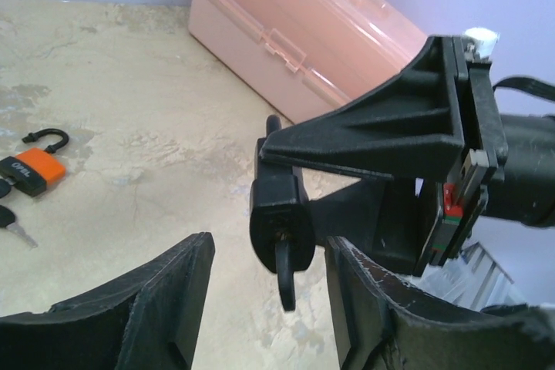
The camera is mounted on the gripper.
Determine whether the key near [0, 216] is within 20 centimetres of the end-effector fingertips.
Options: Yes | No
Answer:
No
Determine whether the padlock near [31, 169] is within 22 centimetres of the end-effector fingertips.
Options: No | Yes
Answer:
No
